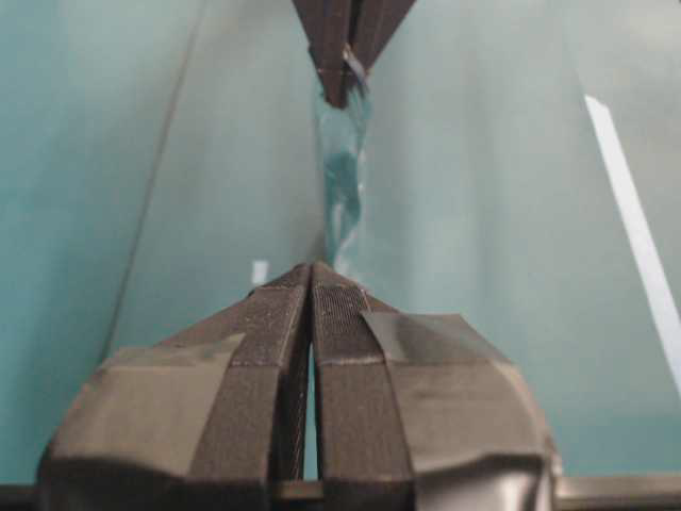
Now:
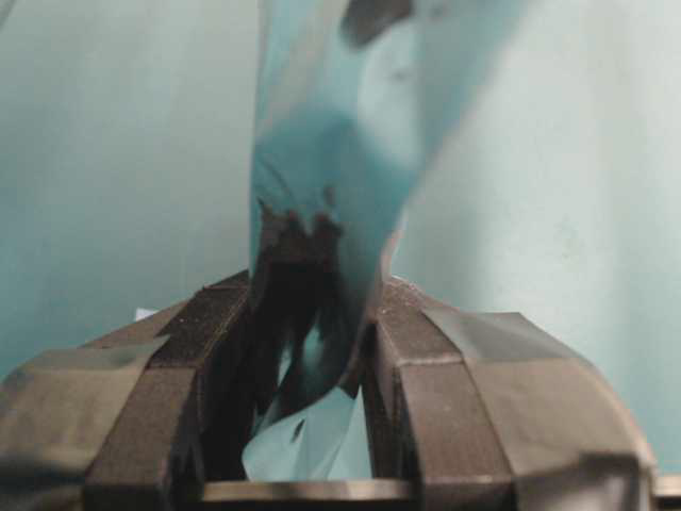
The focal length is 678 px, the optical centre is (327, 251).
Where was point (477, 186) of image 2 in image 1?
[408, 226]
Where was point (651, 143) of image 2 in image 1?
[497, 198]
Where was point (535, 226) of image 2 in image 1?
[437, 241]
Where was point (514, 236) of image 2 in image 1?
[426, 246]
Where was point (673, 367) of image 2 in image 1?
[504, 298]
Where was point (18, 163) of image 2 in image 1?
[193, 232]
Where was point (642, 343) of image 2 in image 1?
[489, 288]
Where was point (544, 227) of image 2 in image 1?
[441, 241]
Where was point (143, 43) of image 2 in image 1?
[243, 174]
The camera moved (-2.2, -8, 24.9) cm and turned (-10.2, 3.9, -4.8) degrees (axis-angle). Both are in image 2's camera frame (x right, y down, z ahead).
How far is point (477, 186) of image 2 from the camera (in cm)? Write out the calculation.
Same point in image 1: (408, 226)
Lens distortion: small
Without the rotation = (408, 226) rotated by (10.2, -3.9, 4.8) degrees = (370, 109)
Parallax in x = 370 - 477 = -107 px
Pixels from centre = 370 - 327 = 43 px
Depth = (focal length · move right - pixels from centre · move ahead) / parallax = (678 · (-2.2) - 43 · 24.9) / (-107) = (-1491.6 - 1070.7) / (-107) = -2562.3 / (-107) = 23.9 cm
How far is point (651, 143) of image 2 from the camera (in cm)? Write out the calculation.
Same point in image 1: (497, 198)
Lens distortion: small
Without the rotation = (497, 198) rotated by (10.2, -3.9, 4.8) degrees = (462, 88)
Parallax in x = 462 - 651 = -189 px
Pixels from centre = 462 - 327 = 135 px
Depth = (focal length · move right - pixels from centre · move ahead) / parallax = (678 · (-2.2) - 135 · 24.9) / (-189) = (-1491.6 - 3361.5) / (-189) = -4853.1 / (-189) = 25.7 cm
